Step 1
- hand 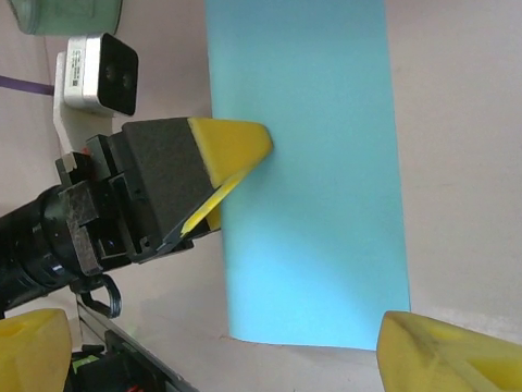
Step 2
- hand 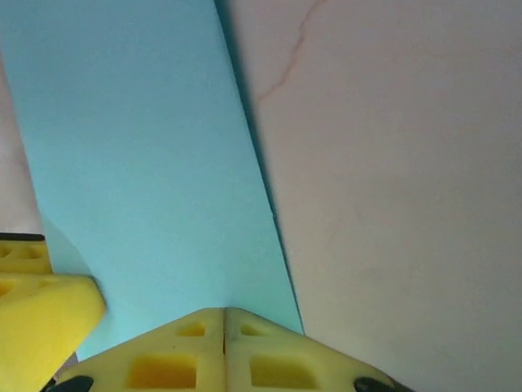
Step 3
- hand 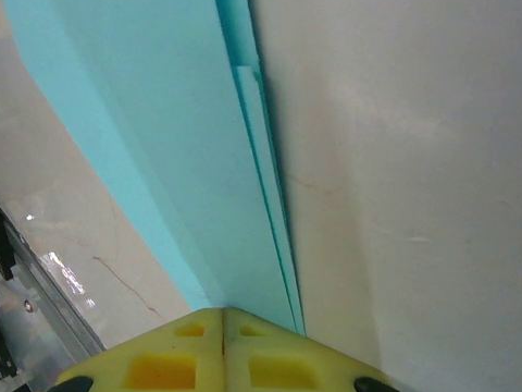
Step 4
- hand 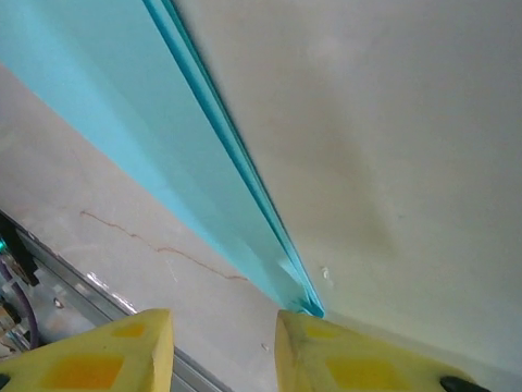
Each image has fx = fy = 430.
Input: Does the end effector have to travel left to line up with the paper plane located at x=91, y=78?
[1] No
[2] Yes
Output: 2
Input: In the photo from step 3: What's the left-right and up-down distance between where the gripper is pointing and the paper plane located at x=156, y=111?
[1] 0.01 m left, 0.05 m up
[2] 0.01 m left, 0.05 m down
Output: 1
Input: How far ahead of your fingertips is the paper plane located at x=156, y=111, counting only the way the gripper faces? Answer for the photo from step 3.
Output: 0.01 m.
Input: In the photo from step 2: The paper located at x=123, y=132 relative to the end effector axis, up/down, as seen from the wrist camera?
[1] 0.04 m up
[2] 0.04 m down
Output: 1
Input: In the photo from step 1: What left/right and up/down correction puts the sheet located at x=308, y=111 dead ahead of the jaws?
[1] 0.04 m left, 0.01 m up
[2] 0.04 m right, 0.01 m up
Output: 2
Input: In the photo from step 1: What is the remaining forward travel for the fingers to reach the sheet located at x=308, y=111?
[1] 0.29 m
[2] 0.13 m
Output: 2
